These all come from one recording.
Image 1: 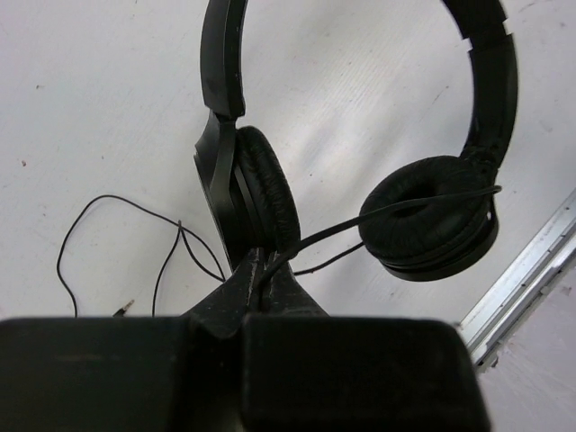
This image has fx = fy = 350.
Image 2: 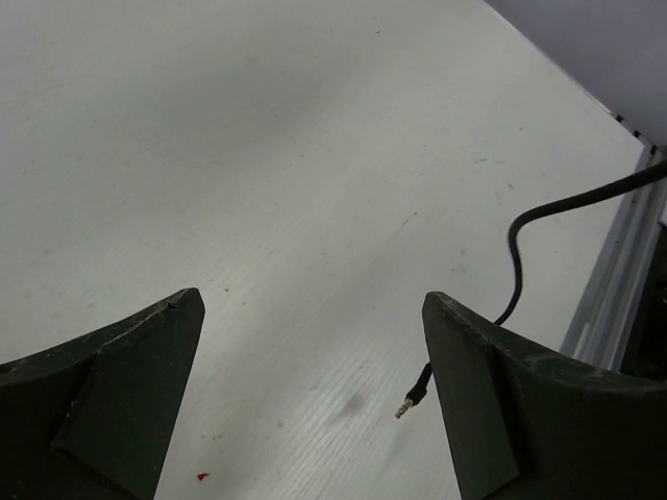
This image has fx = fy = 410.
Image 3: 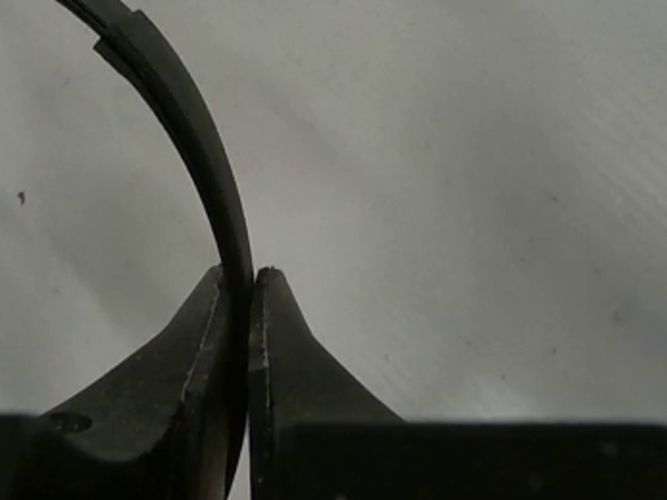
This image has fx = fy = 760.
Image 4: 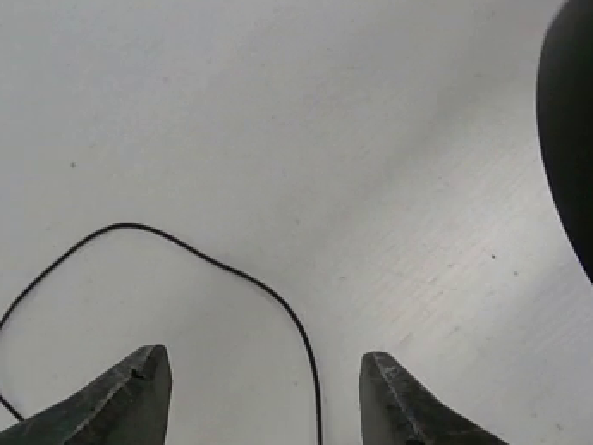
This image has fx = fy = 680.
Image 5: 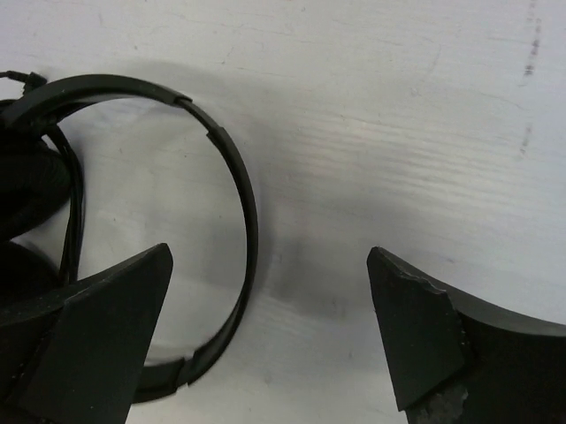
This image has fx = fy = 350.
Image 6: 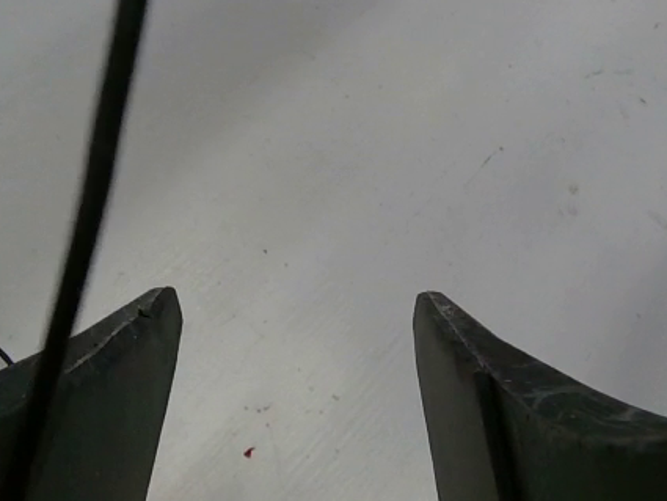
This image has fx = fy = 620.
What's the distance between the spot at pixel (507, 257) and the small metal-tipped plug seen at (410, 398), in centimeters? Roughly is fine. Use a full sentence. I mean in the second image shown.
Between the spot at pixel (507, 257) and the small metal-tipped plug seen at (410, 398), the distance is 16 centimetres.

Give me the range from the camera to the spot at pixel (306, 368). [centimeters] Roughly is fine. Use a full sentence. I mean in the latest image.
The spot at pixel (306, 368) lies at roughly 29 centimetres from the camera.

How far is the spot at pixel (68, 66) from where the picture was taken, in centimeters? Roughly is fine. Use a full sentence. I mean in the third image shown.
The distance between the lens and the spot at pixel (68, 66) is 32 centimetres.

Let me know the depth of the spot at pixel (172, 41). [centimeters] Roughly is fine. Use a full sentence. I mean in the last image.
Relative to the camera, the spot at pixel (172, 41) sits at a depth of 38 centimetres.

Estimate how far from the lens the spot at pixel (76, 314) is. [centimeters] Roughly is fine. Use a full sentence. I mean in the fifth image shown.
The photo places the spot at pixel (76, 314) at a depth of 8 centimetres.

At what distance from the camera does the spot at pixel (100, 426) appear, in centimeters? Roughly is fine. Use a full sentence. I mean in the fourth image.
The range from the camera to the spot at pixel (100, 426) is 10 centimetres.

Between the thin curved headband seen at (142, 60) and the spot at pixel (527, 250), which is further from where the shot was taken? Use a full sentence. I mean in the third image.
Between the thin curved headband seen at (142, 60) and the spot at pixel (527, 250), the one that lies farther from the camera is the spot at pixel (527, 250).

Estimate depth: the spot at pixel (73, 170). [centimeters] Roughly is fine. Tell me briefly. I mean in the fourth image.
The depth of the spot at pixel (73, 170) is 39 centimetres.

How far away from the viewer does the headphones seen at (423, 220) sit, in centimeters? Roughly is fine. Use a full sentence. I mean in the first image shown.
The camera sees the headphones seen at (423, 220) at a depth of 18 centimetres.

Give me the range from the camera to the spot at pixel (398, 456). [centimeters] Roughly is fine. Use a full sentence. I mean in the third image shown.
Relative to the camera, the spot at pixel (398, 456) sits at a depth of 4 centimetres.

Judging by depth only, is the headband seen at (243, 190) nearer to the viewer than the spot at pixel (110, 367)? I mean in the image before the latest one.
no

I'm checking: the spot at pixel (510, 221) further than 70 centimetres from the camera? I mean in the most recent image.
no

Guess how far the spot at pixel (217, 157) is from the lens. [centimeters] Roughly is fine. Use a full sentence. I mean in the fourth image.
The range from the camera to the spot at pixel (217, 157) is 37 centimetres.

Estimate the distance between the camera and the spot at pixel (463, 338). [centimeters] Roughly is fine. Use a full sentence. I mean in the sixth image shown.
The spot at pixel (463, 338) lies at roughly 11 centimetres from the camera.

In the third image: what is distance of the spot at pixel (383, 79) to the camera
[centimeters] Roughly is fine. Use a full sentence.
The distance from the camera to the spot at pixel (383, 79) is 26 centimetres.

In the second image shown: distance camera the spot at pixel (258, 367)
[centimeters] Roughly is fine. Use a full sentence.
The spot at pixel (258, 367) has a depth from the camera of 24 centimetres.

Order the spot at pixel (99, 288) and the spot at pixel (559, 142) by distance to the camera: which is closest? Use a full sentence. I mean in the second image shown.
Comparing the spot at pixel (99, 288) and the spot at pixel (559, 142), the smaller distance from the camera belongs to the spot at pixel (99, 288).

